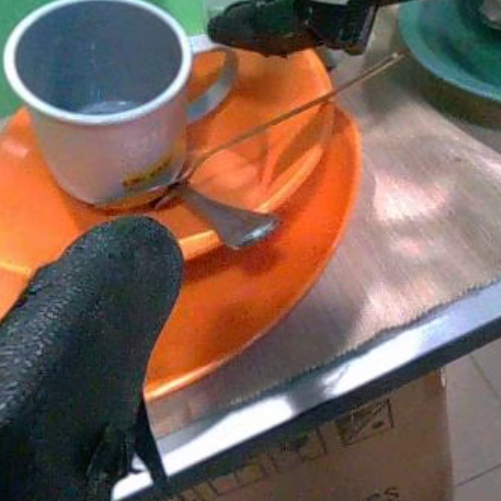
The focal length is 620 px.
> The mug located at (97,65) — how wide is it in reality?
0.092 meters.
